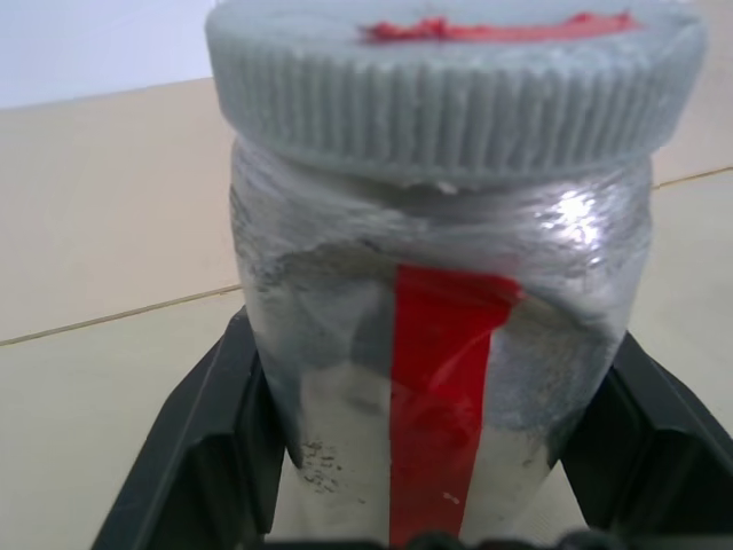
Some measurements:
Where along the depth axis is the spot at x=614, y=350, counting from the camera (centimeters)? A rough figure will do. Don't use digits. Six centimetres.
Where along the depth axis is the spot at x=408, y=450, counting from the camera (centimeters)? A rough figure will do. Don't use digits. Six centimetres.
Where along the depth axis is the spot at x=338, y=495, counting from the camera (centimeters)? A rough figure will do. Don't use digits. Seven centimetres.
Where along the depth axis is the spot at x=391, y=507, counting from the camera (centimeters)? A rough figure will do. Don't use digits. Seven centimetres.
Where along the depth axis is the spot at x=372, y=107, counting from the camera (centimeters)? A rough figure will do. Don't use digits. Five centimetres.
